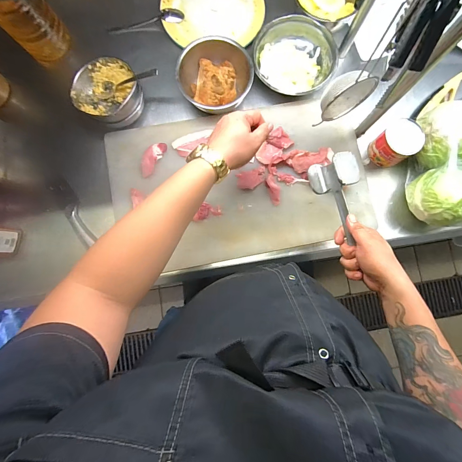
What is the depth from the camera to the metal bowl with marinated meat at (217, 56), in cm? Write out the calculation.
Edge pixels: (175, 75), (254, 75)
Real size across the line of sight ~ 18.5 cm
Size in pixels = 254 - 175 = 79 px
Focal length ~ 270 px
Depth = focal length * real size / size in pixels = 270 * 18.5 / 79 = 63.2 cm
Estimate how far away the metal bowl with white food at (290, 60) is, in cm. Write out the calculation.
Edge pixels: (252, 56), (338, 57)
Real size across the line of sight ~ 20.8 cm
Size in pixels = sqrt((338 - 252)**2 + (57 - 56)**2) = 86 px
Depth = focal length * real size / size in pixels = 270 * 20.8 / 86 = 65.3 cm
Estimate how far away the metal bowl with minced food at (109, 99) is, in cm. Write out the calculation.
Edge pixels: (69, 92), (143, 92)
Real size across the line of sight ~ 17.1 cm
Size in pixels = 143 - 69 = 74 px
Depth = focal length * real size / size in pixels = 270 * 17.1 / 74 = 62.4 cm
